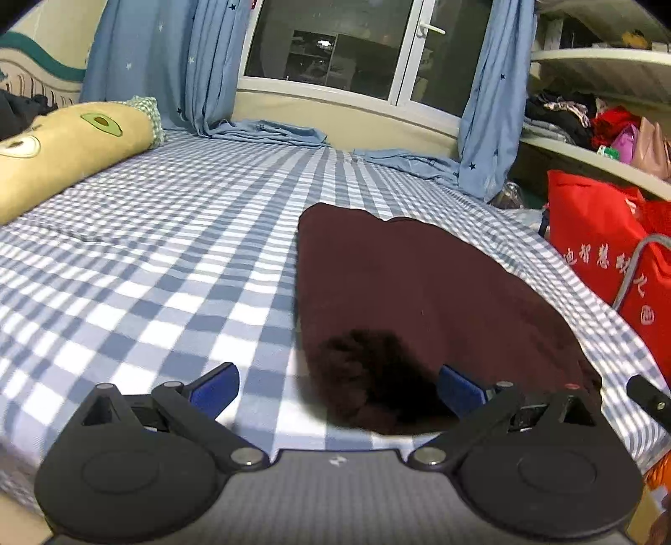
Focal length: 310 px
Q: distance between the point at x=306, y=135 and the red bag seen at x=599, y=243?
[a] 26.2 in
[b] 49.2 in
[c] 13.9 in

[b] 49.2 in

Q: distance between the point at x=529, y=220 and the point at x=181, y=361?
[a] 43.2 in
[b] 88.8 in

[a] 43.2 in

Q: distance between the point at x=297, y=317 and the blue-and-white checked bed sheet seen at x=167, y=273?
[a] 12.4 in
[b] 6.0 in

[b] 6.0 in

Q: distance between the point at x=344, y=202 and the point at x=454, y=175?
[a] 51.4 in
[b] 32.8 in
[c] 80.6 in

[b] 32.8 in

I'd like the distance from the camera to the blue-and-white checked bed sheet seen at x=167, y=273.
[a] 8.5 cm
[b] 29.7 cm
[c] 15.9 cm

[b] 29.7 cm

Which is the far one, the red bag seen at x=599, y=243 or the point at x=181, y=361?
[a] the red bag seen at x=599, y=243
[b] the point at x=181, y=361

[a] the red bag seen at x=599, y=243

